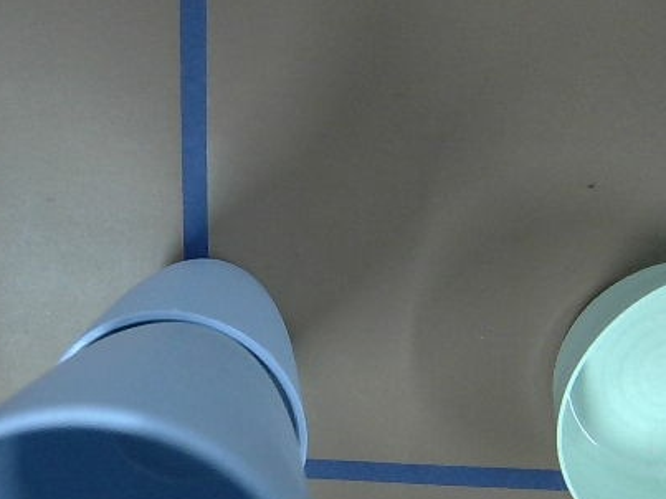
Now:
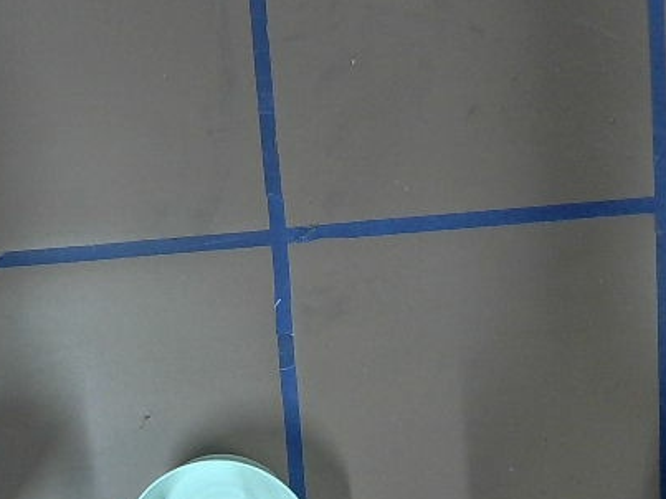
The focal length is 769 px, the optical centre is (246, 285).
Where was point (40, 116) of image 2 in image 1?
out of view
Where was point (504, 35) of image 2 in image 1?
out of view
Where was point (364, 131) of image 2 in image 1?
out of view
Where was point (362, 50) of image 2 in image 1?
out of view
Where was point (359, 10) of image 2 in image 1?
out of view
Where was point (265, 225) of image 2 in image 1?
out of view
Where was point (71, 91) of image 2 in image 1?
out of view
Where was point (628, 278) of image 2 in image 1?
out of view
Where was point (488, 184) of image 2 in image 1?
out of view
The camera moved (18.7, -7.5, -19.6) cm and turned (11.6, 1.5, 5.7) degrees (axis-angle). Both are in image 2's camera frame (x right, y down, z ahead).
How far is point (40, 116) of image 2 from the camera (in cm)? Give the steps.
Match in image 1: out of view, so can't triangulate
Depth by eye ≈ 47.5 cm
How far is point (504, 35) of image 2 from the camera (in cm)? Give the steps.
Match in image 1: out of view, so can't triangulate
Depth by eye ≈ 46.1 cm
